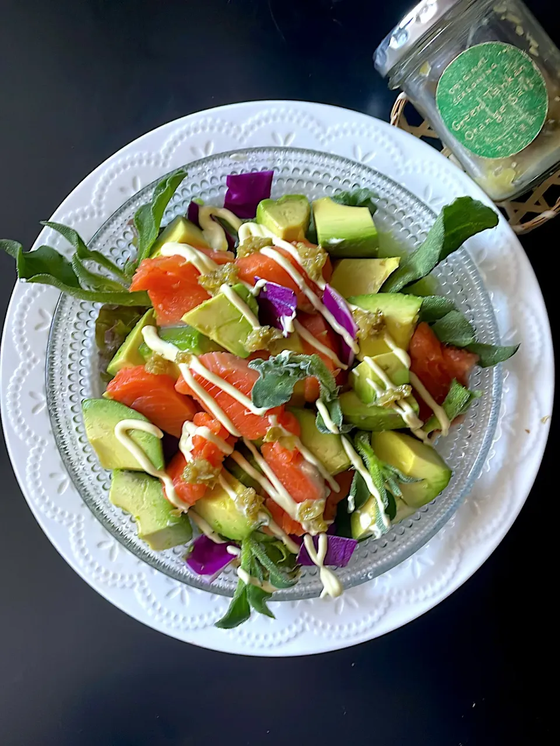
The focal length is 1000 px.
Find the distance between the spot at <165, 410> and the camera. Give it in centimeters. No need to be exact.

42

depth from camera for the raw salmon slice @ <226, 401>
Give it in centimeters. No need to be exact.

41

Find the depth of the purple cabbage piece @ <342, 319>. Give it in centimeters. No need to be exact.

41

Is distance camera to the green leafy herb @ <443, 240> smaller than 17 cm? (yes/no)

no

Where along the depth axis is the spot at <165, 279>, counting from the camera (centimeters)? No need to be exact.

42

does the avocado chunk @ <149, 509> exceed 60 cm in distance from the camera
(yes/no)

no

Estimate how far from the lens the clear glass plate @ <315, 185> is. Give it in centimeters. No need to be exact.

46

